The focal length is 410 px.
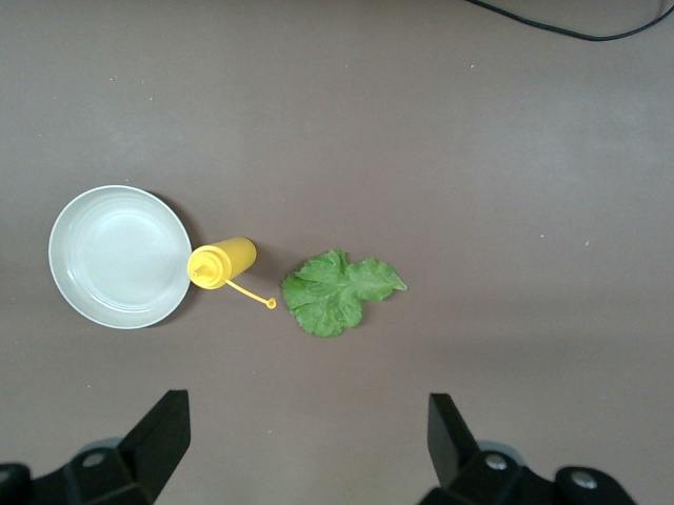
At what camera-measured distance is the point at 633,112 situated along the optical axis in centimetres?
53.7

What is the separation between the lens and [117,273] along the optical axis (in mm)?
573

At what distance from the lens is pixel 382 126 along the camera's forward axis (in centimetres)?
54.6

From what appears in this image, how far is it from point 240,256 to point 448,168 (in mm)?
297

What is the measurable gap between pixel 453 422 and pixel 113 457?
0.320 feet

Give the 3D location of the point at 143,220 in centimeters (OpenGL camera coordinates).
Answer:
(-27.2, 4.7, -56.3)

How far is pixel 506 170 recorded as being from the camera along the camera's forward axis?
55.0 cm

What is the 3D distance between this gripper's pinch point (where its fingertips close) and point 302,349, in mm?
435

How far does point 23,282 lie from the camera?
1.916 feet

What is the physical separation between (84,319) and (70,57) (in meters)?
0.363

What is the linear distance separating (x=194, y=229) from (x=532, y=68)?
50.5 cm

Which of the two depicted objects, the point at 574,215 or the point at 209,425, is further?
the point at 209,425

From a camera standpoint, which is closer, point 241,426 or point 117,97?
point 117,97

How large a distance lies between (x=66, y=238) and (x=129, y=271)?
93mm

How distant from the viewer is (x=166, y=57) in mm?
538

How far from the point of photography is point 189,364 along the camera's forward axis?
0.596 meters

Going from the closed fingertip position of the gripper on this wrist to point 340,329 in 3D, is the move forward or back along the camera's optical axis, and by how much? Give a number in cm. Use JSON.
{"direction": "forward", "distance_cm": 41.0}

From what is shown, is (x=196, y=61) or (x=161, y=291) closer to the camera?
(x=196, y=61)

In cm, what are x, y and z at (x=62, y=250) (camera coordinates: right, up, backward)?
(-38.4, 0.4, -55.9)

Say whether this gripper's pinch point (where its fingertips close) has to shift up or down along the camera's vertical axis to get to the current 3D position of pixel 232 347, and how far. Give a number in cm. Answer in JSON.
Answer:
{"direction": "down", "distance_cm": 7.6}

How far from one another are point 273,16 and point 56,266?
449 millimetres

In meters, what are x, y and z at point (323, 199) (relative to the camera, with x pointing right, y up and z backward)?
(-0.022, 0.075, -0.560)

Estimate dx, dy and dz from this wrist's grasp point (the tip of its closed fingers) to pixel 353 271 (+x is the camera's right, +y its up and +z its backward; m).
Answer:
(0.029, 0.035, -0.398)

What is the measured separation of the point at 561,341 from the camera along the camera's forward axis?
579mm

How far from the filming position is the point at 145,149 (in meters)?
0.556
